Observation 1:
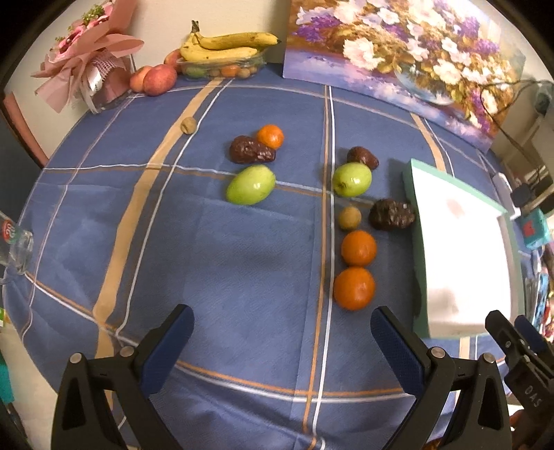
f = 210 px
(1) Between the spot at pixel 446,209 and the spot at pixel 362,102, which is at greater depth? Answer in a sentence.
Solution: Of the spot at pixel 446,209 and the spot at pixel 362,102, the one sitting further away is the spot at pixel 362,102.
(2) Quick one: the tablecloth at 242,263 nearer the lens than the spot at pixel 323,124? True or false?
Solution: true
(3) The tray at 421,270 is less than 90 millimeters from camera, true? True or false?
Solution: false
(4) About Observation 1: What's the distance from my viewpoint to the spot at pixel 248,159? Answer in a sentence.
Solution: From where the picture was taken, the spot at pixel 248,159 is about 230 millimeters away.
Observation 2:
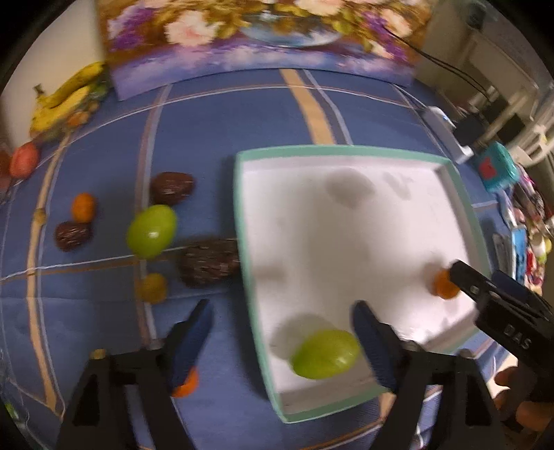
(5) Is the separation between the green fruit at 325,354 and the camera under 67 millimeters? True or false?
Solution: false
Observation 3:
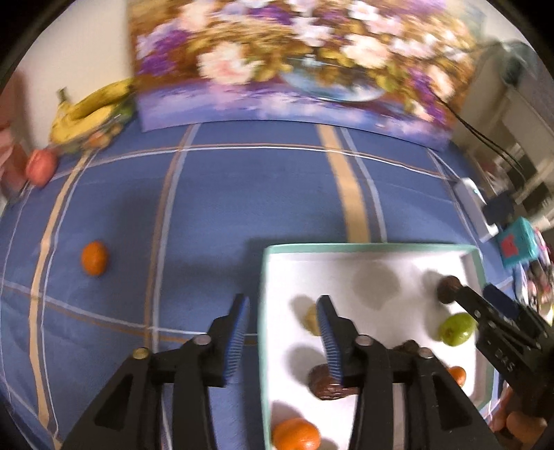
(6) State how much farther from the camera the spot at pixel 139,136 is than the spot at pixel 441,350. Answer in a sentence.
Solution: The front-to-back separation from the spot at pixel 441,350 back to the spot at pixel 139,136 is 87 millimeters.
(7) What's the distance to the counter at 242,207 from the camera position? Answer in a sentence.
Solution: The counter at 242,207 appears at a camera distance of 219 millimeters.
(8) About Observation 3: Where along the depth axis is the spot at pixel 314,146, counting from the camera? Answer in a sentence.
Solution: The camera is separated from the spot at pixel 314,146 by 272 millimeters.
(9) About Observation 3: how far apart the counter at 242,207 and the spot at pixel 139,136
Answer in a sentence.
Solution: The counter at 242,207 and the spot at pixel 139,136 sit about 241 millimeters from each other.
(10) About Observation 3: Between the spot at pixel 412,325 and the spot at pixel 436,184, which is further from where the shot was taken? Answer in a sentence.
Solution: Comparing the spot at pixel 412,325 and the spot at pixel 436,184, the more distant object is the spot at pixel 436,184.
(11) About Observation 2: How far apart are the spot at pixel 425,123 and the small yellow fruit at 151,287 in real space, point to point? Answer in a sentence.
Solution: A string stretched from the spot at pixel 425,123 to the small yellow fruit at 151,287 would measure 477 millimeters.
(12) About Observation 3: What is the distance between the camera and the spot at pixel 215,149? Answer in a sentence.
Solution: The distance between the lens and the spot at pixel 215,149 is 254 millimeters.
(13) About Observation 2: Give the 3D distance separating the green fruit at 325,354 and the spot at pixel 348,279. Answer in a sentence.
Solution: The distance separating the green fruit at 325,354 and the spot at pixel 348,279 is roughly 73 millimeters.
